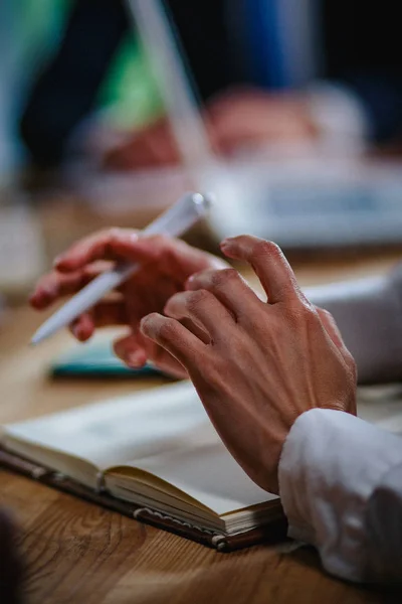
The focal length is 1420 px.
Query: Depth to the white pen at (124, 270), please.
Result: ~82.6 cm.
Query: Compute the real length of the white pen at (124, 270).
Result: ~13.0 cm.
